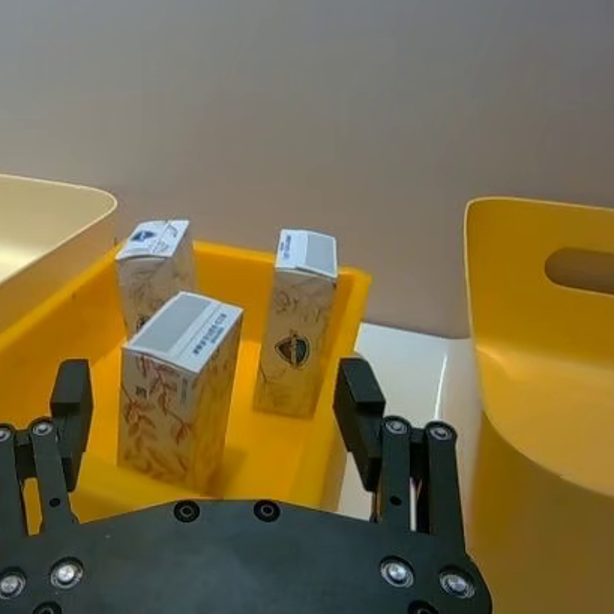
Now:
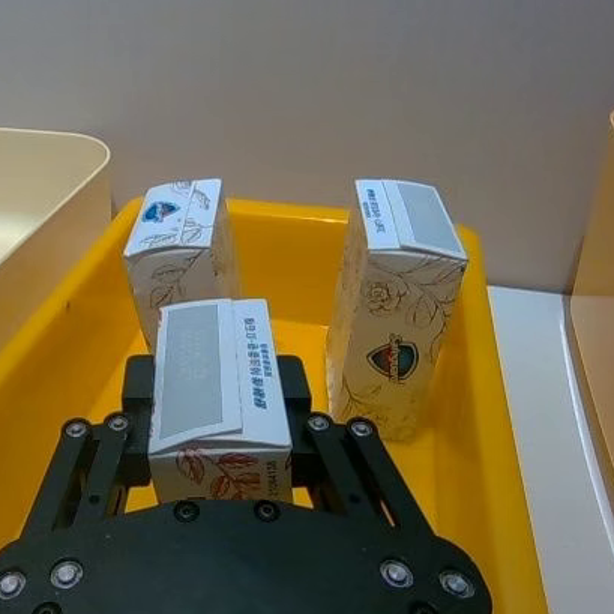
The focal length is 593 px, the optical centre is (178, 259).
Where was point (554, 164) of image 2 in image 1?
[441, 237]
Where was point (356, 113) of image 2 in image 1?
[300, 189]
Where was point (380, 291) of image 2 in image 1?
[283, 298]
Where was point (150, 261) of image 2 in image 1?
[131, 264]
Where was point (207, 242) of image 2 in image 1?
[170, 254]
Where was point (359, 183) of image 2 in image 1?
[283, 231]
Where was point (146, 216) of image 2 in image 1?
[133, 238]
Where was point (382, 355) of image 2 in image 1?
[285, 346]
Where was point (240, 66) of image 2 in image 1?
[218, 148]
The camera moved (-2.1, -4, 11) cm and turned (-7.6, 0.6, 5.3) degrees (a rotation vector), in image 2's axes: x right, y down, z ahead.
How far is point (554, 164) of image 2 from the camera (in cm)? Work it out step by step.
In image 1: (441, 237)
Lens distortion: small
Corrected for the turn = (441, 237) rotated by (7.6, -0.6, -5.3) degrees = (431, 133)
Shift in x = 431 - 554 = -123 px
Pixels from centre = 431 - 178 = 253 px
Depth = (focal length · move right - pixels from centre · move ahead) / shift = (593 · (-2.1) - 253 · 11) / (-123) = (-1245.3 - 2783) / (-123) = -4028.3 / (-123) = 32.8 cm
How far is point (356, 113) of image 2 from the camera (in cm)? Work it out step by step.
In image 1: (300, 189)
Lens distortion: small
Corrected for the turn = (300, 189) rotated by (7.6, -0.6, -5.3) degrees = (286, 97)
Shift in x = 286 - 356 = -70 px
Pixels from centre = 286 - 178 = 108 px
Depth = (focal length · move right - pixels from centre · move ahead) / shift = (593 · (-2.1) - 108 · 11) / (-70) = (-1245.3 - 1188) / (-70) = -2433.3 / (-70) = 34.8 cm
